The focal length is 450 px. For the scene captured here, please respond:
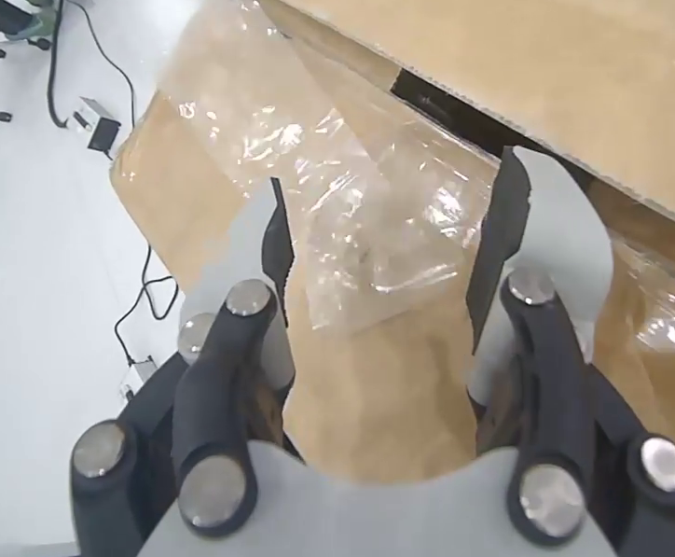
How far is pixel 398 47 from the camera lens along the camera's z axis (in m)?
0.130

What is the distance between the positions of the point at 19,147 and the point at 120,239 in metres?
0.965

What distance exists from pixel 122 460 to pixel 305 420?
0.305ft

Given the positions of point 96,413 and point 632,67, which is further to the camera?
point 96,413

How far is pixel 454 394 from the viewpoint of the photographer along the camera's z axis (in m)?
0.138

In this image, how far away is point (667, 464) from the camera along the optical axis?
2.66 inches

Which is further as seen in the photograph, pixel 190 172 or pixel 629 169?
pixel 190 172

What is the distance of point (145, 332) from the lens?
153.4 cm

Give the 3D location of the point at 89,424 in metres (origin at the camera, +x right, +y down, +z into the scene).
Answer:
(-0.838, 0.481, 1.703)

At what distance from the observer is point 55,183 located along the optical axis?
190.3 centimetres

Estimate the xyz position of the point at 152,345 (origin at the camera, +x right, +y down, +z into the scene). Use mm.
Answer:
(-572, 197, 1510)

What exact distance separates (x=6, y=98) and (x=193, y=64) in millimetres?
2708

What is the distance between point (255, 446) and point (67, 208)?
2079 mm

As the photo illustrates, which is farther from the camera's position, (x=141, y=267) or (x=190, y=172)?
(x=141, y=267)

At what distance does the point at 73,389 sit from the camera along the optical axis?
1.759 meters

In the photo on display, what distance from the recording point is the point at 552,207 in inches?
3.42

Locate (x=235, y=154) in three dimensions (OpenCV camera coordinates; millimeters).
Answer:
(-42, -50, 180)

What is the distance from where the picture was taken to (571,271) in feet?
0.273

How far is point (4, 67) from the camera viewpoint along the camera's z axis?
2274mm

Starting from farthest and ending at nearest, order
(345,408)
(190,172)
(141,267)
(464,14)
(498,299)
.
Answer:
(141,267) > (190,172) > (345,408) > (464,14) > (498,299)

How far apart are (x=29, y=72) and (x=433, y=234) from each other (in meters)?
2.666

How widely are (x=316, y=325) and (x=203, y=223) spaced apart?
67 millimetres

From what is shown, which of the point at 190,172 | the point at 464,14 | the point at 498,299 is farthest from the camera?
the point at 190,172
